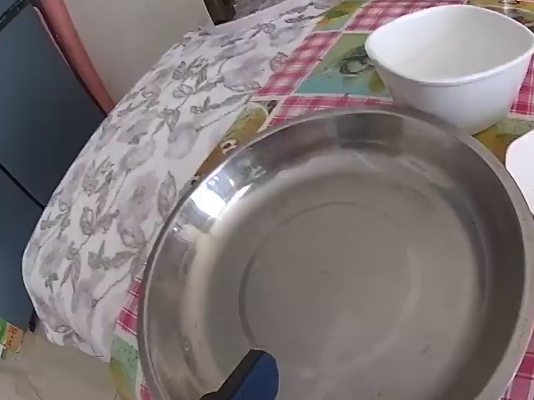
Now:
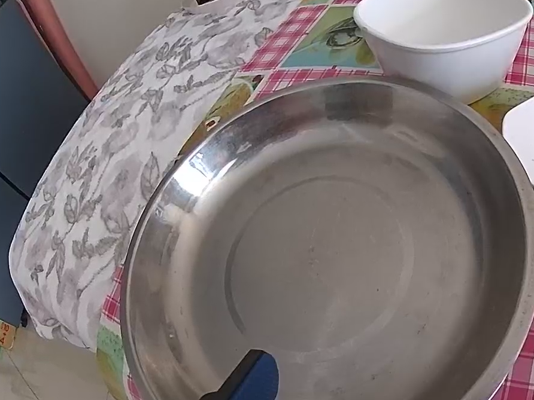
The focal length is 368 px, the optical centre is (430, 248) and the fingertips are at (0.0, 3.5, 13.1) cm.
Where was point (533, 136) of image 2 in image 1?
out of view
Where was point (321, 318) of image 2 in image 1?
[331, 336]
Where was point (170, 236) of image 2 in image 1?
[187, 254]
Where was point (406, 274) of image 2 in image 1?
[413, 296]
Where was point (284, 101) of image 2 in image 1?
[298, 129]
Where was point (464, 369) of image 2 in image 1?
[465, 387]
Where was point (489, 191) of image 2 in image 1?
[492, 220]
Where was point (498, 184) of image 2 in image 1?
[501, 213]
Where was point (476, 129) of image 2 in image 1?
[480, 160]
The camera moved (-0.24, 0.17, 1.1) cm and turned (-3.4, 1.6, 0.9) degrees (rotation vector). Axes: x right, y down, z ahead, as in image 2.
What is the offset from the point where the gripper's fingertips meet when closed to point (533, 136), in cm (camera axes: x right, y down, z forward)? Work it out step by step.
Same point in image 1: out of view, so can't triangulate
Depth by eye: about 19.5 cm
Right of the camera: about 5.8 cm
Down from the camera: about -6.3 cm
From the fingertips = (right, down, depth) - fingertips = (5.8, -6.3, 19.5) - (0.0, 3.5, 13.1) = (5.8, -9.8, 6.4) cm
Would the fingertips close on that exact spot? no
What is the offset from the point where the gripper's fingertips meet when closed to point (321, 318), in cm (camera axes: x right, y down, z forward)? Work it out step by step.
Same point in image 1: (331, 336)
Lens distortion: small
Corrected for the turn = (331, 336) rotated by (3.4, -1.6, -0.9) degrees = (322, 315)
Parallax in y = 315 - 318 = -3 px, too small to triangulate
Depth by eye: about 18.2 cm
Right of the camera: about -5.6 cm
Down from the camera: about 3.6 cm
From the fingertips = (right, down, depth) - fingertips = (-5.6, 3.6, 18.2) - (0.0, 3.5, 13.1) = (-5.6, 0.1, 5.1) cm
Would the fingertips close on that exact spot? no
